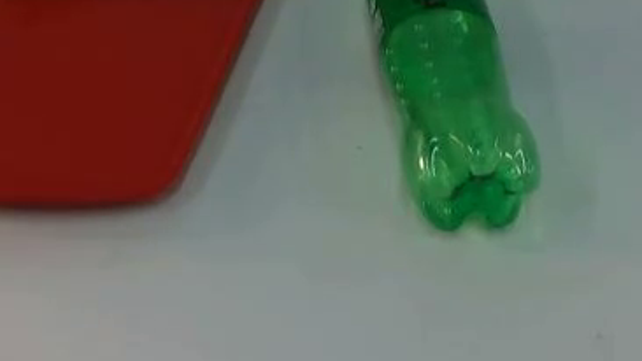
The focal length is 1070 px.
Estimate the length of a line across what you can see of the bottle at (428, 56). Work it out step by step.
True size ≈ 5.6 cm
Opposite edges: (385, 72), (494, 34)
Size in the image = √((494 − 385)² + (72 − 34)²) = 115 px
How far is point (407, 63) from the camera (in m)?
0.506
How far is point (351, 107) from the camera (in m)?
0.554
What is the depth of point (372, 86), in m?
0.564
